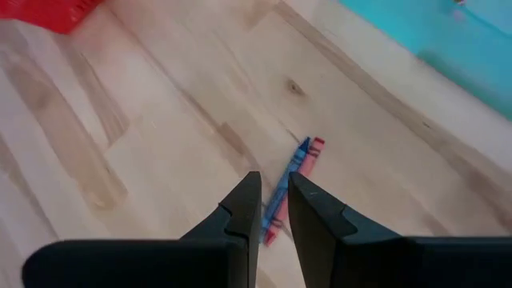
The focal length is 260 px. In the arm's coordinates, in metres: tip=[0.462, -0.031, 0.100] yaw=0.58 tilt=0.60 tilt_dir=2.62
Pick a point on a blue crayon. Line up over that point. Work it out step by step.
Blue crayon: pixel (299, 155)
Where the gripper would land: (305, 187)
Gap right in the picture ≈ -0.003 m
Gap up in the picture ≈ 0.025 m
Picture right, in the arm's axes = (cos(yaw), sin(yaw)) = (cos(0.58), sin(0.58)) = (0.836, 0.548)
Picture up, in the arm's axes = (-sin(yaw), cos(yaw)) = (-0.548, 0.836)
Move = gap right · picture right + gap up · picture up = -0.003 · (0.836, 0.548) + 0.025 · (-0.548, 0.836) = (-0.016, 0.019) m
Target = tip + move = (0.462, -0.031) + (-0.016, 0.019) = (0.446, -0.012) m
Length of the move = √((-0.016)² + 0.019²) = 0.025 m
Lined up before moving (within 0.02 m)? 0.025 ≥ 0.02, so no
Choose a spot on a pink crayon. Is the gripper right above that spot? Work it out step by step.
Pink crayon: pixel (317, 146)
Where the gripper would land: (305, 187)
Gap right in the picture ≈ 0.011 m
Gap up in the picture ≈ 0.031 m
Picture right, in the arm's axes = (cos(yaw), sin(yaw)) = (cos(0.58), sin(0.58)) = (0.836, 0.548)
Picture up, in the arm's axes = (-sin(yaw), cos(yaw)) = (-0.548, 0.836)
Move = gap right · picture right + gap up · picture up = 0.011 · (0.836, 0.548) + 0.031 · (-0.548, 0.836) = (-0.008, 0.032) m
Target = tip + move = (0.462, -0.031) + (-0.008, 0.032) = (0.454, 0.001) m
Length of the move = √((-0.008)² + 0.032²) = 0.033 m
Lined up (within 0.02 m)? 0.033 ≥ 0.02, so no
